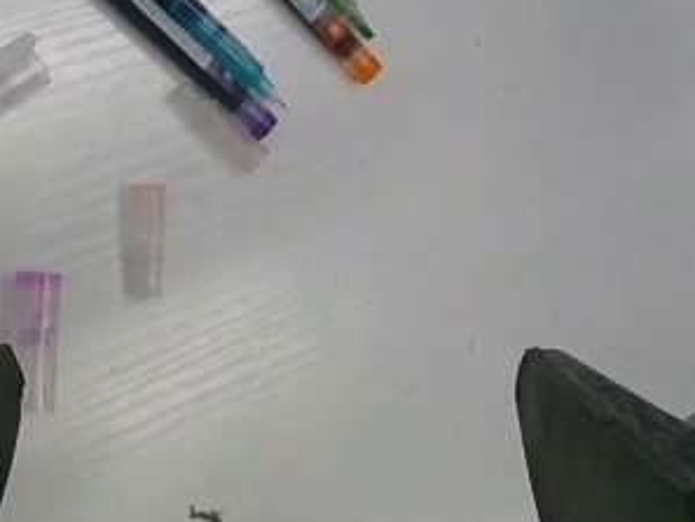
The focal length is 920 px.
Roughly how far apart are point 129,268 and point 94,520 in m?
0.07

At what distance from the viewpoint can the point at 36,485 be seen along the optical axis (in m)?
0.25

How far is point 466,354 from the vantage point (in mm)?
334

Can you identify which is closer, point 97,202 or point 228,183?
point 97,202

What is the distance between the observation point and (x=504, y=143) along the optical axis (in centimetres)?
34.2

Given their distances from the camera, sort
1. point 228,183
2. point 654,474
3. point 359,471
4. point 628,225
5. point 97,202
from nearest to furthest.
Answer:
point 654,474, point 97,202, point 228,183, point 359,471, point 628,225

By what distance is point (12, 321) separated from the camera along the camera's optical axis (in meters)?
0.25

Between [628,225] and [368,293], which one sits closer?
[368,293]

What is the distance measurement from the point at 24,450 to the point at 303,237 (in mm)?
107

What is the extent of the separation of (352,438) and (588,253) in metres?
0.13

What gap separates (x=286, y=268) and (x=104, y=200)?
63 mm

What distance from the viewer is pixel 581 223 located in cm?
36.4

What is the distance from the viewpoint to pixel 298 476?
0.30m

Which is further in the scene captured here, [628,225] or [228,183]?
[628,225]

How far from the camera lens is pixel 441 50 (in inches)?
12.81

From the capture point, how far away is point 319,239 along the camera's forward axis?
0.30m

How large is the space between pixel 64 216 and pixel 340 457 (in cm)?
12.1

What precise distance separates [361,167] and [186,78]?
0.07 m

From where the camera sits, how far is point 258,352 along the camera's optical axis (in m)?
0.29

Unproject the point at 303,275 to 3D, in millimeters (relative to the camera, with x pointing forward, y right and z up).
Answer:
(297, -15, -5)

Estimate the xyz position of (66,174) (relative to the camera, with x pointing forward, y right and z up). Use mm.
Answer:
(255, -79, 24)

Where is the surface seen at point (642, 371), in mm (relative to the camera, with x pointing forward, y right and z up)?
(386, 122, -46)

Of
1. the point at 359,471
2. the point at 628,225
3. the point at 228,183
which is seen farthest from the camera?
the point at 628,225
